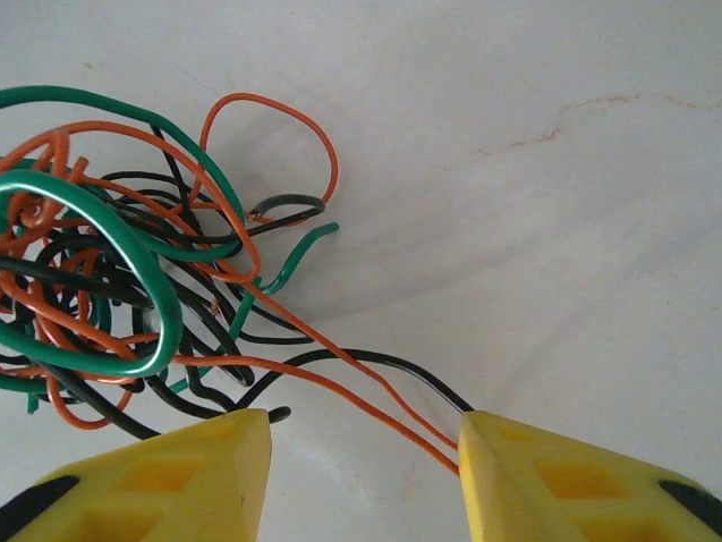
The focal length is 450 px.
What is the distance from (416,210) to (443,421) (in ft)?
0.221

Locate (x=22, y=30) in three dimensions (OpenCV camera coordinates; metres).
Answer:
(-0.108, -0.077, 0.141)

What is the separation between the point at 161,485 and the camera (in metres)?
0.074

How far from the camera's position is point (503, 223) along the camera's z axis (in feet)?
0.438

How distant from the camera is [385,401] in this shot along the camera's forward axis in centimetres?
14.3

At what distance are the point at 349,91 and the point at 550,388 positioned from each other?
10.9 centimetres

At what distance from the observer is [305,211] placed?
136 millimetres

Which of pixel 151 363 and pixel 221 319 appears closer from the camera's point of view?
pixel 151 363

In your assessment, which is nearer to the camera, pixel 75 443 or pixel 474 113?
pixel 474 113

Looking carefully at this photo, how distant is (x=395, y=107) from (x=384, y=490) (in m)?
0.122

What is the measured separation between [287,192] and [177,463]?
0.286 feet

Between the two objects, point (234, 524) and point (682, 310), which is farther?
point (682, 310)

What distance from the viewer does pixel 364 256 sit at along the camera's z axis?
0.138 meters

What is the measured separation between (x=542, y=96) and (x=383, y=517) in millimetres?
141

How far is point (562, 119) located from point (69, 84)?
6.04 inches

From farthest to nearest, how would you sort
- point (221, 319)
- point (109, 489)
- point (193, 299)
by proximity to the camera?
point (221, 319), point (193, 299), point (109, 489)

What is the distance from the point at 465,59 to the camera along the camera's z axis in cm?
12.9

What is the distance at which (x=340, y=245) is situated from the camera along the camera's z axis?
139 millimetres

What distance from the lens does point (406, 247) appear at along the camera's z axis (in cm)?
13.7

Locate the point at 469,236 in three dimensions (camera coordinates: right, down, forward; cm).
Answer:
(3.3, -1.0, 13.5)

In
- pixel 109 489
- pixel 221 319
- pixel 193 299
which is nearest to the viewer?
pixel 109 489

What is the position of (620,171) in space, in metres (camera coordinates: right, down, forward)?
(0.075, -0.029, 0.129)

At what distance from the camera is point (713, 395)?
0.437 ft
